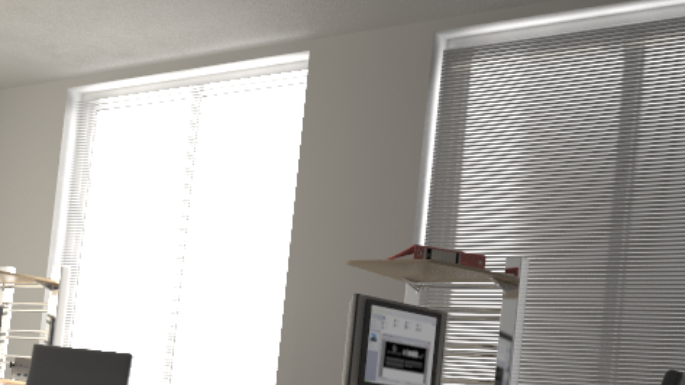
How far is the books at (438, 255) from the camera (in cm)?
533.6
